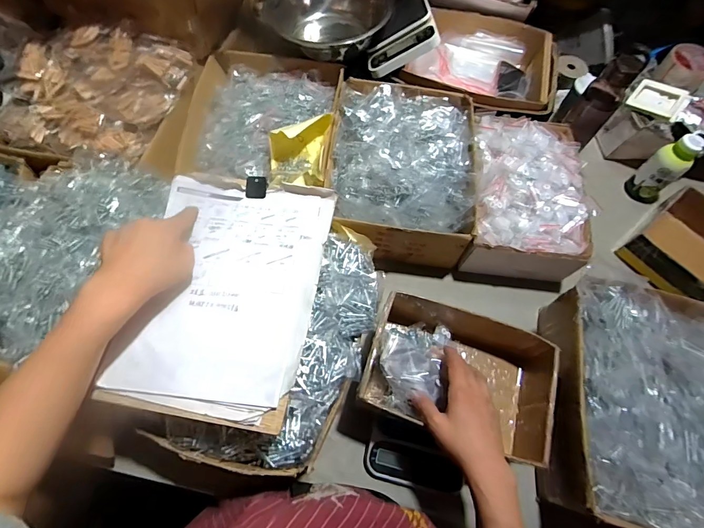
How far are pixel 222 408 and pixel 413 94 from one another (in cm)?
62.0

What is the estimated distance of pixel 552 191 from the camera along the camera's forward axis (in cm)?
63.9

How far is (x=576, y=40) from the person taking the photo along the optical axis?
2.749 feet

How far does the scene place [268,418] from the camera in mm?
410

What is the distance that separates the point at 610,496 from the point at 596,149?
0.67 meters

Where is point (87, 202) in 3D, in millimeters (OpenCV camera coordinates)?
(-373, -87, 545)

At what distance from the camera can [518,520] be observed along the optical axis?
414 millimetres

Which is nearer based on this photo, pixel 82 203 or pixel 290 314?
pixel 290 314

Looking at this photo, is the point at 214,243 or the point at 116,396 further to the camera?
the point at 214,243

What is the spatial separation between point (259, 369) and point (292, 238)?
0.18 m

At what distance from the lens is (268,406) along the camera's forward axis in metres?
0.41

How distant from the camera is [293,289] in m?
0.48

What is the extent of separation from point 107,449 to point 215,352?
232 millimetres

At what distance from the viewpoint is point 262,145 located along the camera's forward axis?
0.72 meters

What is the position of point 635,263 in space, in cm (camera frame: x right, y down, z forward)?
(50.5, 0.0, 68.6)

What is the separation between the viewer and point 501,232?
632 mm

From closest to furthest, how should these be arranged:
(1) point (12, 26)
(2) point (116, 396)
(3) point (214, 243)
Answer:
1. (2) point (116, 396)
2. (3) point (214, 243)
3. (1) point (12, 26)

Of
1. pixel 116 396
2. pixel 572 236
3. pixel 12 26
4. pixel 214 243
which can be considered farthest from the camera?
pixel 12 26

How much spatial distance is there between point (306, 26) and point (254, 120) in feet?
0.85

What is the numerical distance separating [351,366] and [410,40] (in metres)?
0.61

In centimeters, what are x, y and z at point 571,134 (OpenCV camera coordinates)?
(40.8, -24.0, 71.7)

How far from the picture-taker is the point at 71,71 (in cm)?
65.8

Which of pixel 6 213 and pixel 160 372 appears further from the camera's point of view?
pixel 6 213
